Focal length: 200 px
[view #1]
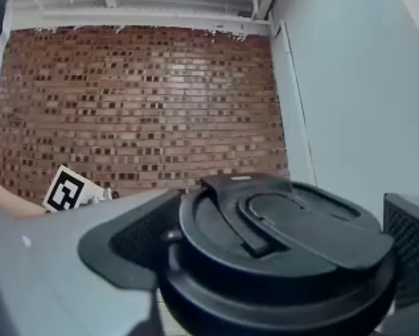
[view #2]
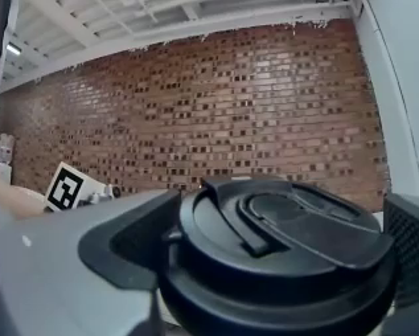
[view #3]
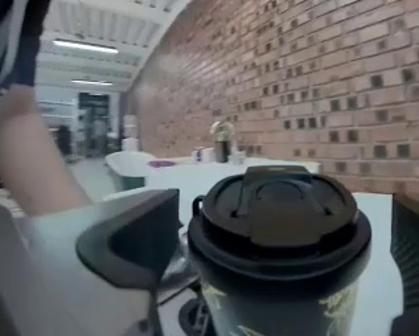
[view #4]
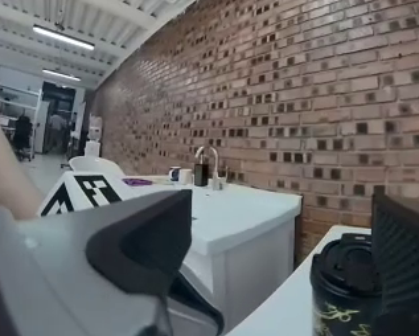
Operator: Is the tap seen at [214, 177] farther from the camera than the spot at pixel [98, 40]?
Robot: no
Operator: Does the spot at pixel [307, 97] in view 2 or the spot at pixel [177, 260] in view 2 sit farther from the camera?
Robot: the spot at pixel [307, 97] in view 2
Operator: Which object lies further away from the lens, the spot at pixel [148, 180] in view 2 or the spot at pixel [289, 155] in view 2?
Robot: the spot at pixel [148, 180] in view 2
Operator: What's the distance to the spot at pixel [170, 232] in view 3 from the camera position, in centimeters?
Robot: roughly 9.6 centimeters
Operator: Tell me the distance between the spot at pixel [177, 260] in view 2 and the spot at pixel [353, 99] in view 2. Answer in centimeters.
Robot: roughly 163.5 centimeters
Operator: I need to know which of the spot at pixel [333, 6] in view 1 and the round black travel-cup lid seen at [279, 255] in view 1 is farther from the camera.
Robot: the spot at pixel [333, 6] in view 1
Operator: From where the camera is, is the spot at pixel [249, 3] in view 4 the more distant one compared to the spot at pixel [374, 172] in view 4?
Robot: yes
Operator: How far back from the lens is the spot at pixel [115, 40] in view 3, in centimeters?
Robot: roughly 348.3 centimeters
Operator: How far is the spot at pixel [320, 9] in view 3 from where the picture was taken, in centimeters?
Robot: roughly 53.7 centimeters
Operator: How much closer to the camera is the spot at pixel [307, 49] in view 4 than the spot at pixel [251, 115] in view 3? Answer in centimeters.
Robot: 36.4 centimeters
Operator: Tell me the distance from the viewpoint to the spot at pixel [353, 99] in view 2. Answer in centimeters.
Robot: roughly 120.3 centimeters
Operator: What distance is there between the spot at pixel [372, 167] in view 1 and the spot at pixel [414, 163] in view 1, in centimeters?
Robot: roughly 22.6 centimeters
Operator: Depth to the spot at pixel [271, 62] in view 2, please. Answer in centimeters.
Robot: roughly 148.2 centimeters
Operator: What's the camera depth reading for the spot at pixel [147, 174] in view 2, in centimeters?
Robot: roughly 191.0 centimeters
